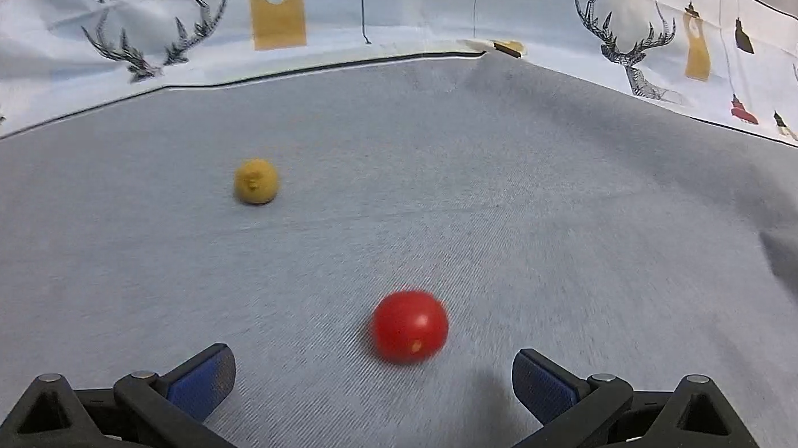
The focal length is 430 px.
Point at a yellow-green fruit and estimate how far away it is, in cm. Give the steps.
Location: (255, 179)
Edge pixels: (256, 159), (256, 204)
Size in pixels = 204 - 159 = 45 px
True size: about 2.7 cm
Distance from the camera = focal length * true size / size in pixels = 430 * 2.7 / 45 = 25.8 cm
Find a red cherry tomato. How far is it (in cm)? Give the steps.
Location: (408, 320)
Edge pixels: (372, 331), (447, 321)
Size in pixels = sqrt((447 - 372)^2 + (331 - 321)^2) = 76 px
True size: about 3.0 cm
Distance from the camera = focal length * true size / size in pixels = 430 * 3.0 / 76 = 17.0 cm
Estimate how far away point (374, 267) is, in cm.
21.1
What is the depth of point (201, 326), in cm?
17.9
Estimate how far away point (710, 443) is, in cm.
5.2
